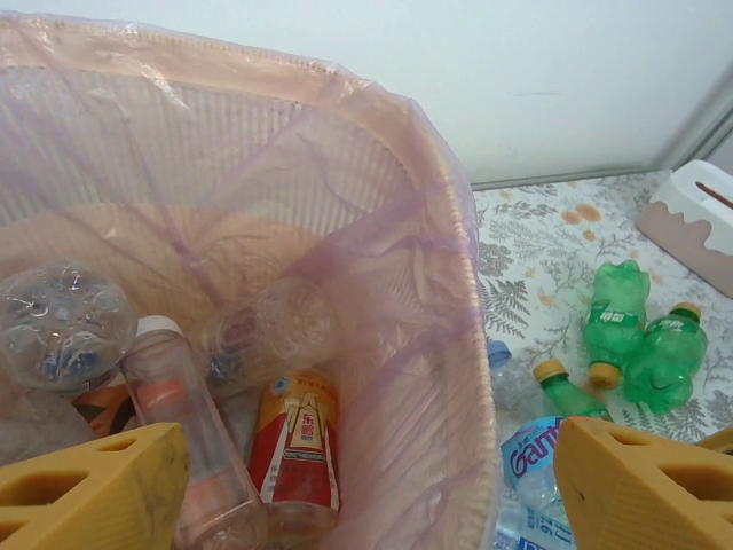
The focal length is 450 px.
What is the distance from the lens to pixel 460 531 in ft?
0.39

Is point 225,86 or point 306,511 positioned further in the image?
point 306,511

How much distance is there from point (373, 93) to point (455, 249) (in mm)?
97

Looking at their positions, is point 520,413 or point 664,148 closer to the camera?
point 520,413

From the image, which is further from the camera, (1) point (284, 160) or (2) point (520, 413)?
(2) point (520, 413)

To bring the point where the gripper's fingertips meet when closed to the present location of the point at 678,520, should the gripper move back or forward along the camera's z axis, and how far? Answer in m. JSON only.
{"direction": "back", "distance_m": 0.035}

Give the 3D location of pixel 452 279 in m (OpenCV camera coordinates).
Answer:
(0.032, 0.001, 0.158)

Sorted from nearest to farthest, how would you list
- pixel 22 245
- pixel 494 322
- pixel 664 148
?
pixel 22 245 < pixel 494 322 < pixel 664 148

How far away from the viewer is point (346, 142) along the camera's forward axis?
9.24 inches

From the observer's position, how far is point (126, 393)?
0.31 m

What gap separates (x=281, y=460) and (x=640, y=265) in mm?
592

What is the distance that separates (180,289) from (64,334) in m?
0.10

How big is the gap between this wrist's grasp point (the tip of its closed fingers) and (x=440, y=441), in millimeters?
58

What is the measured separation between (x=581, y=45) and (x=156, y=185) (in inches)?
23.34

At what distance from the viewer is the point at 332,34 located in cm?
47.6

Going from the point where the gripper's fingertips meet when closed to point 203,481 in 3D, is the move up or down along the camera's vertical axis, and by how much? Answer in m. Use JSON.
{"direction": "down", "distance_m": 0.076}

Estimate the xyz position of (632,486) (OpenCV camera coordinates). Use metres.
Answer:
(0.041, 0.032, 0.068)

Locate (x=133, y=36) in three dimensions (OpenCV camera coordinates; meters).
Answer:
(-0.110, -0.115, 0.215)

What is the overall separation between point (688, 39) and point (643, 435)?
0.82 m

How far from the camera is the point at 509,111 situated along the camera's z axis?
653mm

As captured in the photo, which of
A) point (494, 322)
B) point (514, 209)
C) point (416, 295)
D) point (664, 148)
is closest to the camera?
point (416, 295)

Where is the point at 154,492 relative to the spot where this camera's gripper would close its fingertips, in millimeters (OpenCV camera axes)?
(-40, 5, -12)

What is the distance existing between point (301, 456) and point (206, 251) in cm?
15.3

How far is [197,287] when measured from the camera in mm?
336

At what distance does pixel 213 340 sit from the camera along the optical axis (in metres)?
0.33

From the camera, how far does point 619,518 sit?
2.81 inches

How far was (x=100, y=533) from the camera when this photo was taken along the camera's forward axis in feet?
0.22
